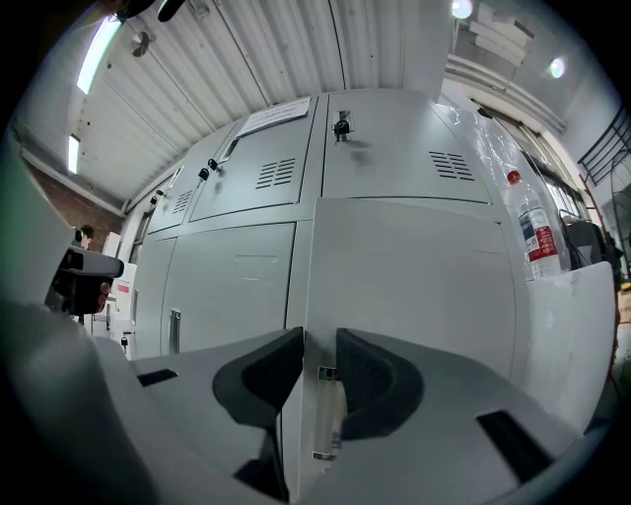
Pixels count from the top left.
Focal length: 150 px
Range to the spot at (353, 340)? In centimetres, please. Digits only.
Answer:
8.3
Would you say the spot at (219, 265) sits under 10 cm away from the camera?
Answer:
no
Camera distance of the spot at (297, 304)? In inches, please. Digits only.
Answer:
6.3
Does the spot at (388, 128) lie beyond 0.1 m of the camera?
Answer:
yes
